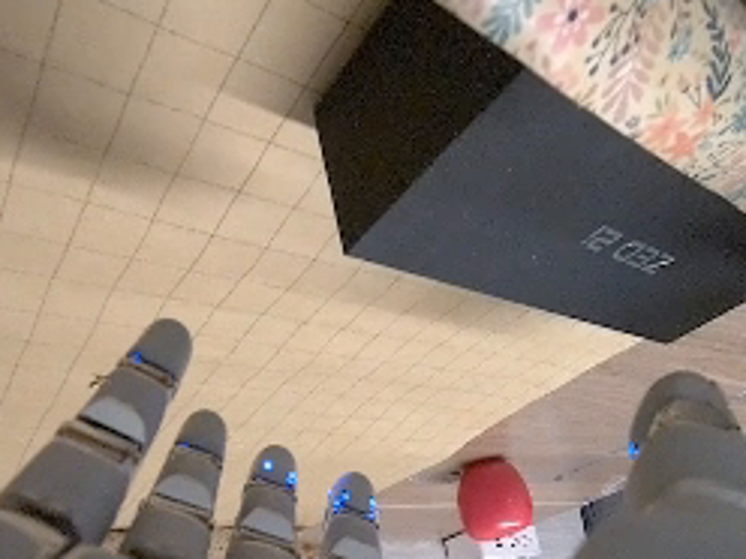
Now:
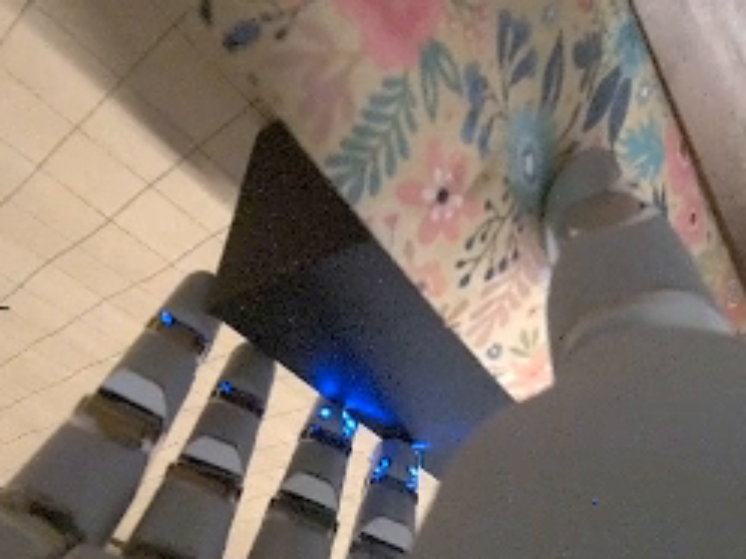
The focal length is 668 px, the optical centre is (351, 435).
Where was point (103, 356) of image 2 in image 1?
[217, 357]
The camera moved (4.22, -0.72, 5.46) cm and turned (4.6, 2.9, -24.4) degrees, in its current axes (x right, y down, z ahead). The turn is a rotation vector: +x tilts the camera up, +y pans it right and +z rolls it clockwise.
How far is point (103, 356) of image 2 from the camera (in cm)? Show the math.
In image 1: (217, 357)
Lens distortion: small
With the camera's turn undone = (217, 357) rotated by (-4.6, -2.9, 24.4) degrees = (217, 353)
Parallax in x = 217 − 103 = 114 px
Pixels from centre = 217 − 351 = -134 px
Depth = (focal length × move right − pixels from centre × move ahead) ÷ parallax = (668 × 4.22 − (-134) × 5.46) ÷ 114 = (2818.96 − (-731.64)) ÷ 114 = 3550.6 ÷ 114 = 31.1 cm
